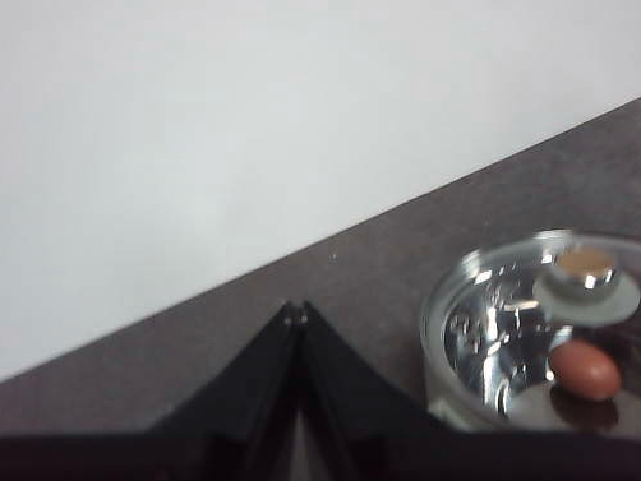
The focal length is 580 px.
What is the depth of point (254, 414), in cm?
8.3
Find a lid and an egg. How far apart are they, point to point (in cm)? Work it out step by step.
Lid: pixel (519, 299), depth ≈ 53.1 cm
Egg: pixel (586, 370), depth ≈ 48.9 cm
Offset in the image plane ≈ 6.7 cm
Depth offset = 53.1 − 48.9 = 4.2 cm
Distance = √(offset in the image plane² + depth offset²) = √(6.7² + 4.2²) = 7.9 cm
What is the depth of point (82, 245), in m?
0.733
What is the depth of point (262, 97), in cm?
76.1
